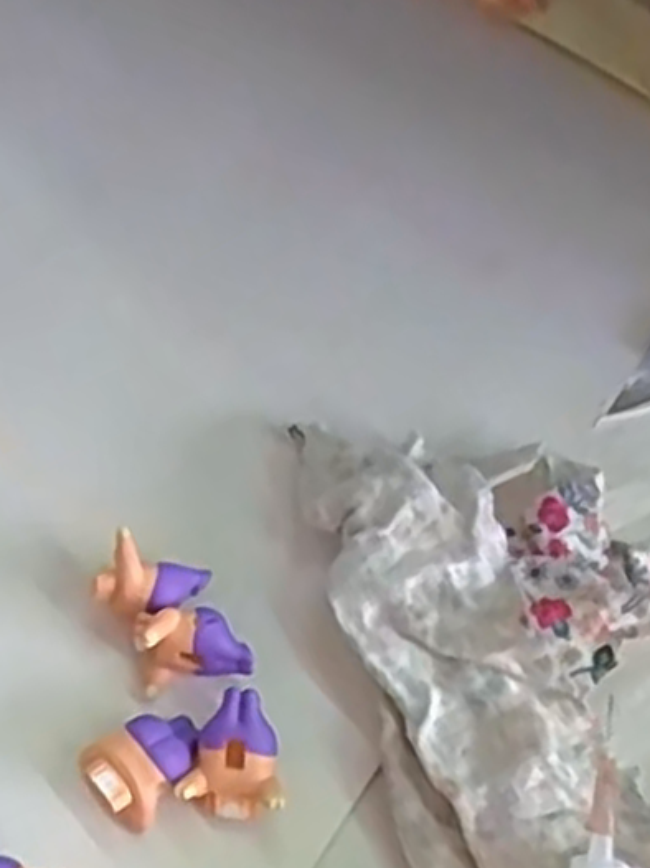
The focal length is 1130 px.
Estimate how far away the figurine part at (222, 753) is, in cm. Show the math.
Opposite edges: (231, 686), (232, 820)
Real size: about 3.4 cm
Apparent size = sqrt((232 - 231)^2 + (820 - 686)^2) = 134 px
Depth = focal length * real size / apparent size = 1130 * 3.4 / 134 = 28.7 cm
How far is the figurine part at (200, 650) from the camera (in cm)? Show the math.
Opposite edges: (141, 673), (251, 650)
Real size: about 3.0 cm
Apparent size = sqrt((251 - 141)^2 + (673 - 650)^2) = 112 px
Depth = focal length * real size / apparent size = 1130 * 3.0 / 112 = 30.3 cm
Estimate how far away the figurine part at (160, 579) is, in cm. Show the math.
Opposite edges: (115, 536), (208, 584)
Real size: about 2.8 cm
Apparent size = sqrt((208 - 115)^2 + (584 - 536)^2) = 105 px
Depth = focal length * real size / apparent size = 1130 * 2.8 / 105 = 30.1 cm
